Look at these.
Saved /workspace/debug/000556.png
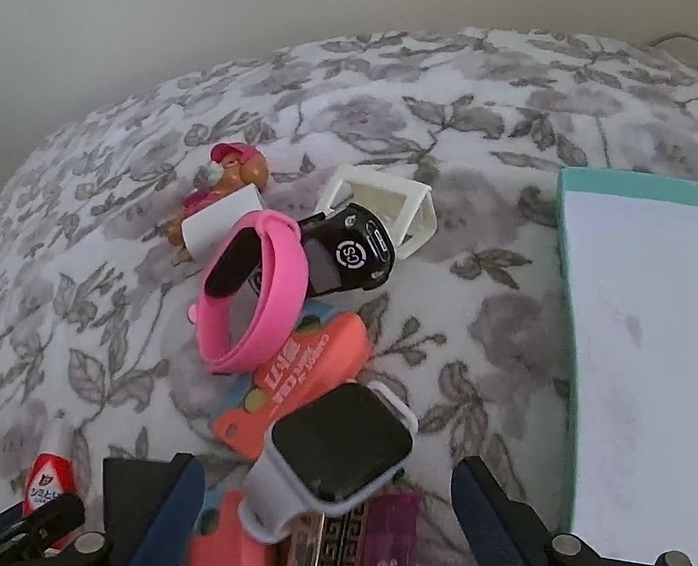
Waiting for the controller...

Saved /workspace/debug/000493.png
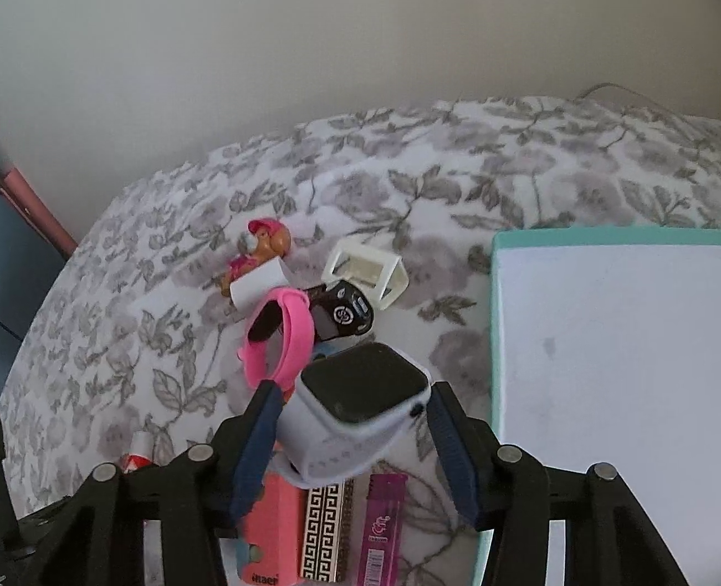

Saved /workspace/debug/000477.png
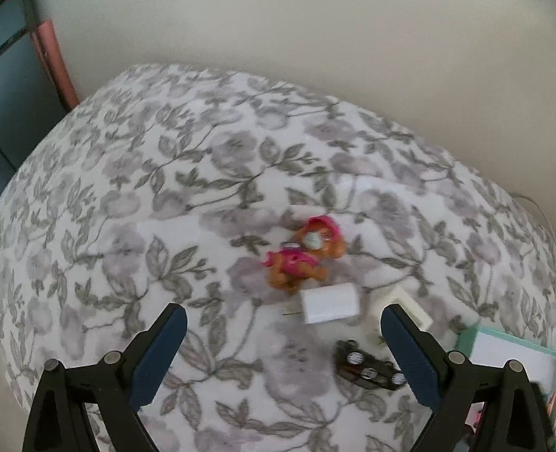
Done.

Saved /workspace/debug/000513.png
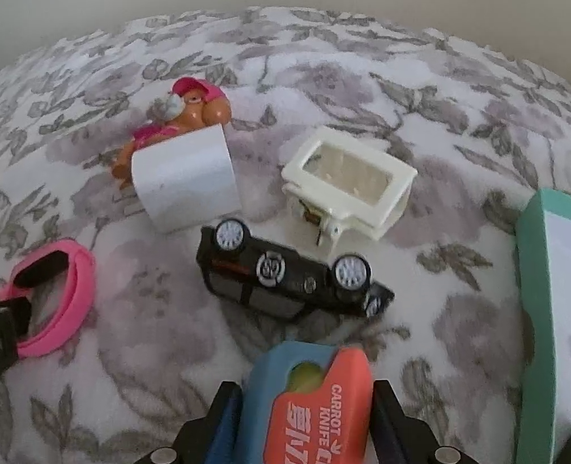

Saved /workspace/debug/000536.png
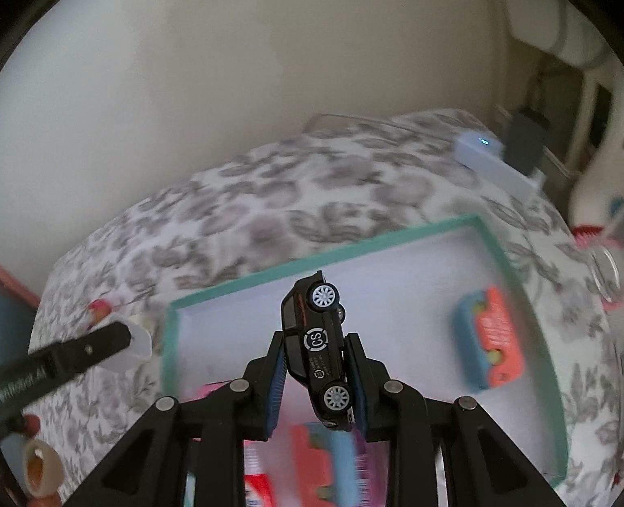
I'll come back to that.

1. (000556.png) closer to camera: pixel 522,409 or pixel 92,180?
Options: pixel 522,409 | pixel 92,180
pixel 522,409
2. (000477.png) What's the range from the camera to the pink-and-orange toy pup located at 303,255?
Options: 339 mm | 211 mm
211 mm
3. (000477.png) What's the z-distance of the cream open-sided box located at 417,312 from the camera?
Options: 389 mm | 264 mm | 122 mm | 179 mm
179 mm
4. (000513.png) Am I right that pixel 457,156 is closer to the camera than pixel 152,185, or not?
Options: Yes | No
No
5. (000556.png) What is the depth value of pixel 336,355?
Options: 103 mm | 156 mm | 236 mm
156 mm
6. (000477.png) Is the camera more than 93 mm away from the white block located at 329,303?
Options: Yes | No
Yes
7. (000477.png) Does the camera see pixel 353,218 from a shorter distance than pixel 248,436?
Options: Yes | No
No
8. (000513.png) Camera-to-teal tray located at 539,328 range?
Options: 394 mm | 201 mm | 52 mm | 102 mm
102 mm
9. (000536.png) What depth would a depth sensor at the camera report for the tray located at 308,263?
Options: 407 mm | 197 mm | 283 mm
197 mm
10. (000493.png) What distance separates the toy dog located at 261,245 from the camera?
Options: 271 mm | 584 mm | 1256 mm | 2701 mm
271 mm
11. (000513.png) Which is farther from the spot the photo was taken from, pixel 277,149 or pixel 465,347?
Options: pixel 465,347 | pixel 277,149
pixel 277,149
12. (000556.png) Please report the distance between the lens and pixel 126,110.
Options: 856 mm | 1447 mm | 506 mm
506 mm
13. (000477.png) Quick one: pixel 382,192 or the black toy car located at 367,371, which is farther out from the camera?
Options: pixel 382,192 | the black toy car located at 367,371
pixel 382,192
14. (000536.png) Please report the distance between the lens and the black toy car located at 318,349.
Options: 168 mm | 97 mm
97 mm
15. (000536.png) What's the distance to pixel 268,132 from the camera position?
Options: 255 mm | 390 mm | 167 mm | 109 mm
390 mm
